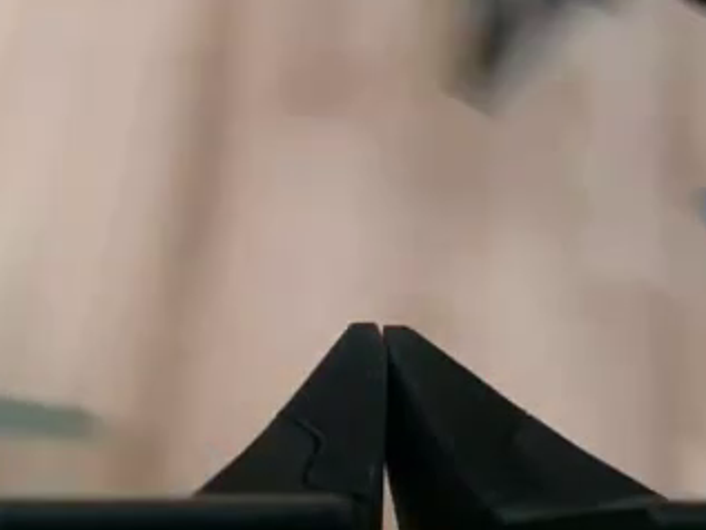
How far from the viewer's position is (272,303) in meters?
0.394

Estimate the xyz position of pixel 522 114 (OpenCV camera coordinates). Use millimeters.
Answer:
(97, -87, 417)

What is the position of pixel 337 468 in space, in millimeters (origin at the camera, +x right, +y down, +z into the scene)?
(-2, 18, 65)

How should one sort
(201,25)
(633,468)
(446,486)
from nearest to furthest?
(446,486) < (633,468) < (201,25)

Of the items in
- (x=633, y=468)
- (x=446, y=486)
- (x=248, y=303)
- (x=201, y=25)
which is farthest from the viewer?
(x=201, y=25)

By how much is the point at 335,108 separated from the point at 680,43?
0.205 meters

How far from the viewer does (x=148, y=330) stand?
0.394 m

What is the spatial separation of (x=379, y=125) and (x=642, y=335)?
0.182m

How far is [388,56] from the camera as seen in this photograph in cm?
43.6

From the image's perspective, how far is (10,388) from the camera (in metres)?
0.389

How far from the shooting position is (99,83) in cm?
44.4

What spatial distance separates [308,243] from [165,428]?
12.5cm

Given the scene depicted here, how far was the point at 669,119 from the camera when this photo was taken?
41.1cm

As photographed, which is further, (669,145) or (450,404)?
(669,145)

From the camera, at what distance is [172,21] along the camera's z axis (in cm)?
45.5

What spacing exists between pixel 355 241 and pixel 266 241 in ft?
0.164

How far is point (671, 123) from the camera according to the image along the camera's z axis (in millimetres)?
410

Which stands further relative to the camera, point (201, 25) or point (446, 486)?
point (201, 25)

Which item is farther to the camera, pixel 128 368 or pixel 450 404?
pixel 128 368

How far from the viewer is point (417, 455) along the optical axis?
0.081m

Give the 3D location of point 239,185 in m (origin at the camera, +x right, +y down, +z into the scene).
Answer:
(-0.067, -0.046, 0.416)

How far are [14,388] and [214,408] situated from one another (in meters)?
0.114

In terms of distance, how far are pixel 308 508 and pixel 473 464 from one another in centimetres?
3.3
